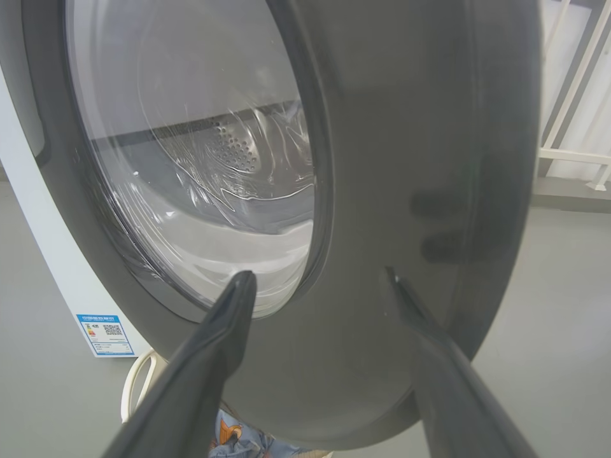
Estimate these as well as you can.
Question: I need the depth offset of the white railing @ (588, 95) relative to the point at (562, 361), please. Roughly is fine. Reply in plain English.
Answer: Approximately 425 millimetres.

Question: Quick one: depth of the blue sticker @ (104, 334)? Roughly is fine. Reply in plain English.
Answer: About 548 millimetres from the camera.

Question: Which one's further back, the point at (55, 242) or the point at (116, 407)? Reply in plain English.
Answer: The more distant is the point at (116, 407).

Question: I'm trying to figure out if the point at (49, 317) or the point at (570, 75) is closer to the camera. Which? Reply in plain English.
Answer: The point at (49, 317) is closest.

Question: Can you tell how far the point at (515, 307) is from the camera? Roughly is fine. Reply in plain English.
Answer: Depth: 759 millimetres.

